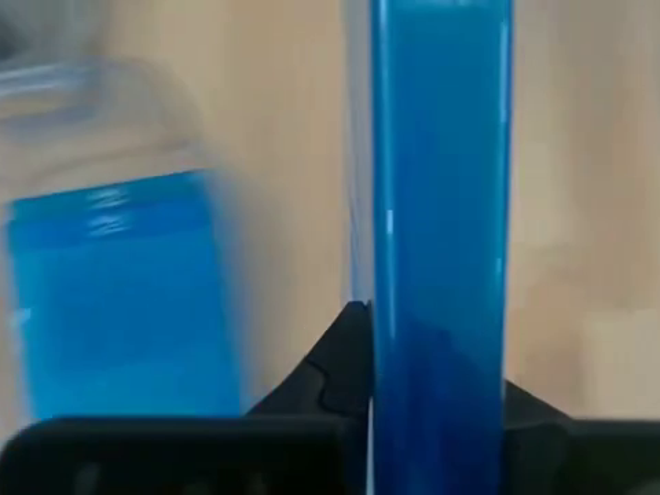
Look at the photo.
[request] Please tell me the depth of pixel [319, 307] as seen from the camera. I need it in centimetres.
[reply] Somewhere near 28.3 centimetres.
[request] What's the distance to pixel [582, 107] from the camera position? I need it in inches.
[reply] 10.4 inches or so.
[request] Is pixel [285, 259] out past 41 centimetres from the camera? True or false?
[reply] False.
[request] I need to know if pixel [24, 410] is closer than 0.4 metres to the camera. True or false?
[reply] True.
